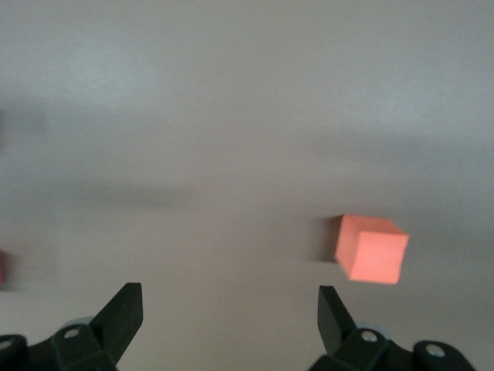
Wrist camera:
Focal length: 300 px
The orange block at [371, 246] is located 9.3 inches from the end effector's fingertips.
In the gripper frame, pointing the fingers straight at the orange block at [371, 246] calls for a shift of 6.0 inches to the right and 0.8 inches down.
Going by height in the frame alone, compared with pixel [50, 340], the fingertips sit higher.
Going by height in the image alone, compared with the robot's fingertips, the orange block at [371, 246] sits higher.
